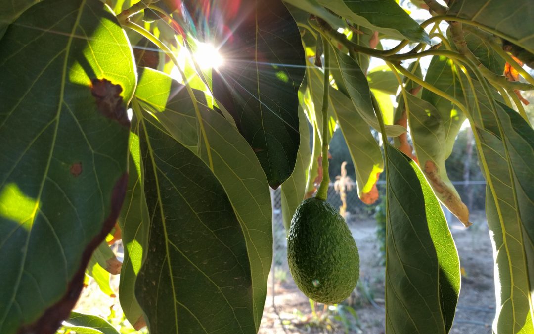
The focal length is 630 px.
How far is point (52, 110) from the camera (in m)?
0.362
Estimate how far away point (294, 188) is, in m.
0.668
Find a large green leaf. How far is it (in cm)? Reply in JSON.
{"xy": [225, 167], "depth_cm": 52.5}
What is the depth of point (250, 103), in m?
0.433
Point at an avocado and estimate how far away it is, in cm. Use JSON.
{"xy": [322, 252], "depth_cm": 54.7}
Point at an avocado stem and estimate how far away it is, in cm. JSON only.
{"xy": [325, 130], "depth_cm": 53.4}
